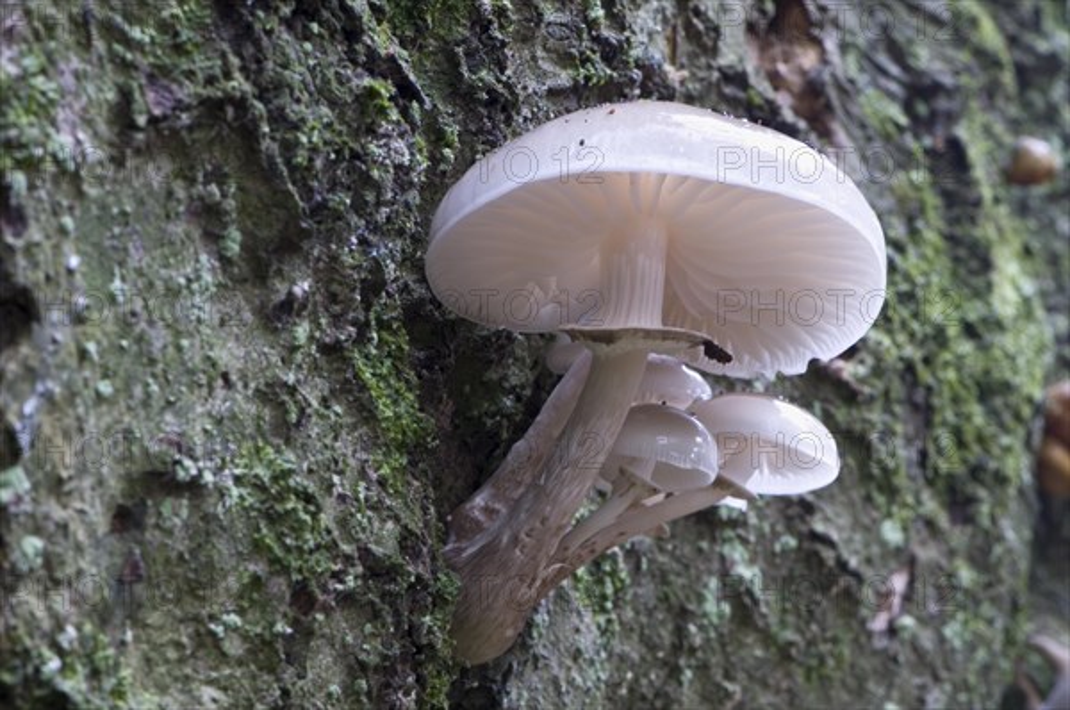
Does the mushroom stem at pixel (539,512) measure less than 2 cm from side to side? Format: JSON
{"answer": true}
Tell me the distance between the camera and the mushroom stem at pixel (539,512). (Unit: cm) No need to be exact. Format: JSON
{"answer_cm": 23}
